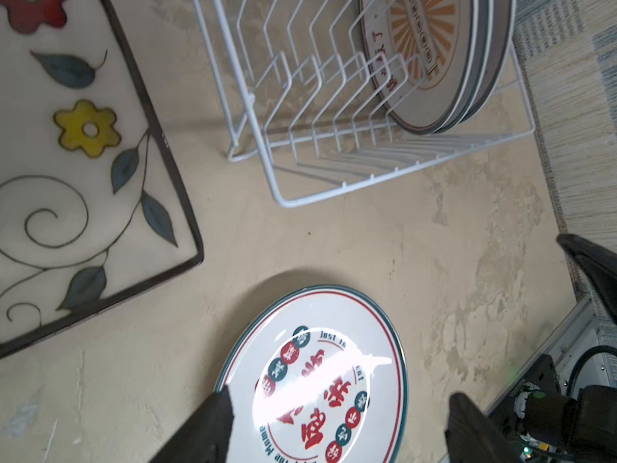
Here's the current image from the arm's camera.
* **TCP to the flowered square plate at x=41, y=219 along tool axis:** 10.9 centimetres
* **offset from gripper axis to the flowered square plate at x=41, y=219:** left by 17.4 centimetres; up by 0.4 centimetres
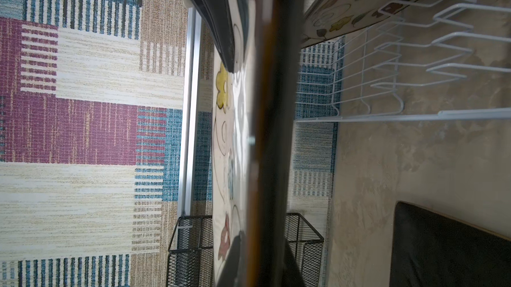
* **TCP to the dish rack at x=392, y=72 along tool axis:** 29.6 centimetres
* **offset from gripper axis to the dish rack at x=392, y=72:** right by 23.1 centimetres; up by 3.2 centimetres
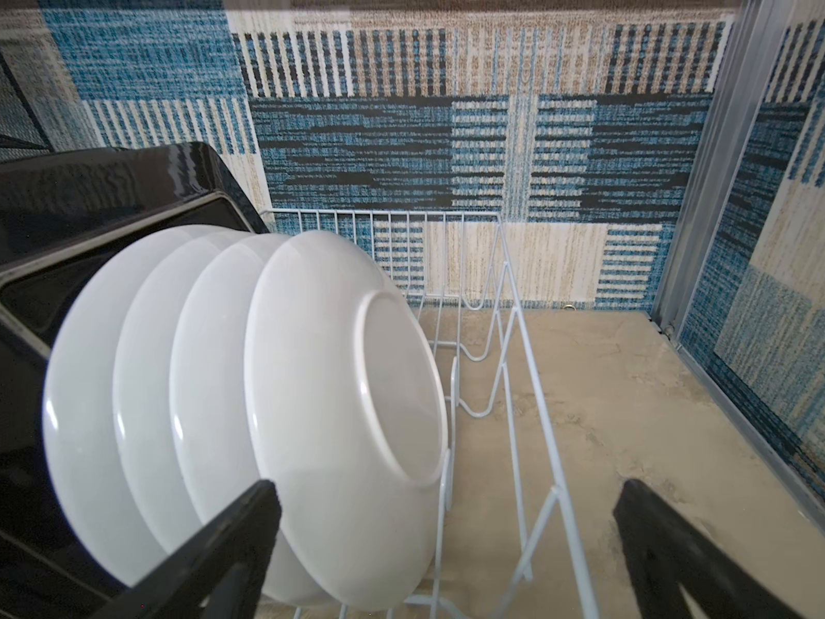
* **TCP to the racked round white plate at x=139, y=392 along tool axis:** 4.1 centimetres
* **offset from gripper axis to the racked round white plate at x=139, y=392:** left by 11.8 centimetres; up by 0.2 centimetres
